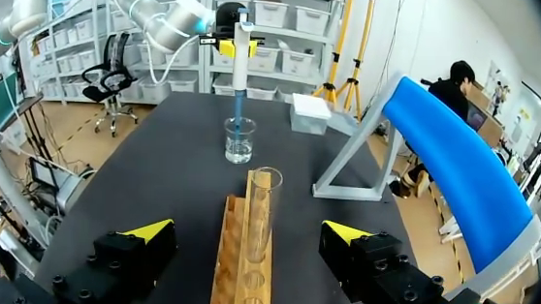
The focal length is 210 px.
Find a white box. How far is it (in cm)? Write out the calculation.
Pixel: (308, 114)
Opposite edges: (290, 111), (330, 117)
Size in the image = √((330 − 290)² + (117 − 111)²) = 40 px
True size ≈ 11.2 cm
Depth = focal length × true size ÷ size in the image = 210 × 11.2 ÷ 40 = 58.8 cm
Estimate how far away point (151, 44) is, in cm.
46.8
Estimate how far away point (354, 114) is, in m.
2.302
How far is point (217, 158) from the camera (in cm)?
45.5
